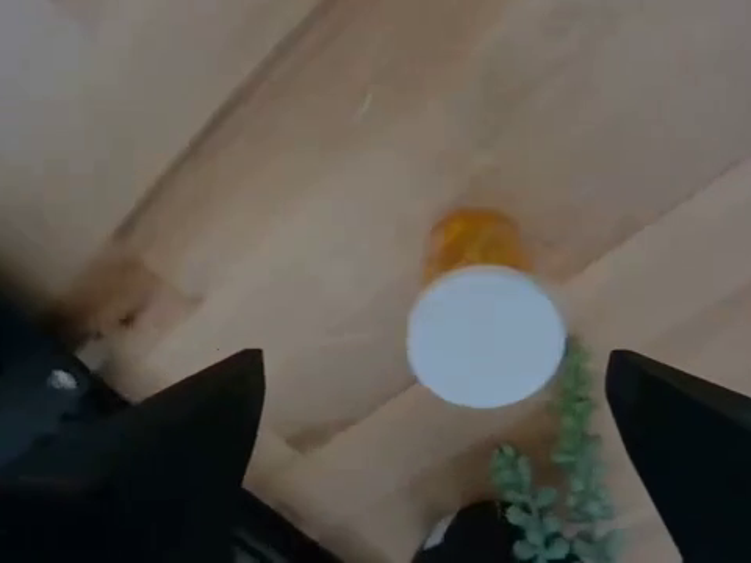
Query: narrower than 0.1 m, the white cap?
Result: Yes
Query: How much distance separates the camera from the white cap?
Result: I'd estimate 0.147 m.
